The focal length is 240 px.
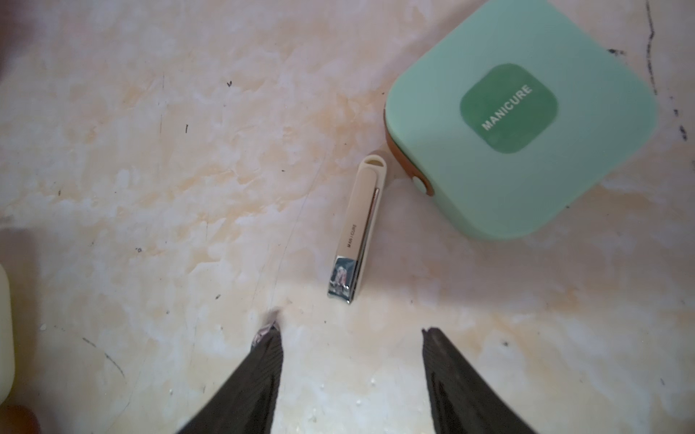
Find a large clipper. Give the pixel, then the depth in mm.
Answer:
[357, 229], 157 mm

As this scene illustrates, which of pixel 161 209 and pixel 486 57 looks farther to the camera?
pixel 161 209

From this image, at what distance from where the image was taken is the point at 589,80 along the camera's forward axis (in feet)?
0.420

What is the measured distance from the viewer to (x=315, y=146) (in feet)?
0.591

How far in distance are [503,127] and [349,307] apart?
5.20 inches

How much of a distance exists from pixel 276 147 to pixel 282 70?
0.203 ft

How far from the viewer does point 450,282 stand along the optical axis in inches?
5.85

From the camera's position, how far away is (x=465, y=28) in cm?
14.5

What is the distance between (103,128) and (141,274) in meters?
0.135

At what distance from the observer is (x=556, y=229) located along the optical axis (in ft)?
0.471

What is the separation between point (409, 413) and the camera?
141mm

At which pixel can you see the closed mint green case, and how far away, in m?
(522, 117), 0.131 m

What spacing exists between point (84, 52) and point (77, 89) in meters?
0.038

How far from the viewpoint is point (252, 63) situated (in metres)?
0.204

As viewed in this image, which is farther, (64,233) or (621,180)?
(64,233)

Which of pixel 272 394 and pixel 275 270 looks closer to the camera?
pixel 272 394

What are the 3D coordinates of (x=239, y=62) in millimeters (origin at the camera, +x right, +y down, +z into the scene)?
(-92, -120, 206)

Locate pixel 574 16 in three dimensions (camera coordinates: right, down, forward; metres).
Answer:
(0.152, -0.124, 0.163)

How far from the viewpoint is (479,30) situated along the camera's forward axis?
0.470 feet
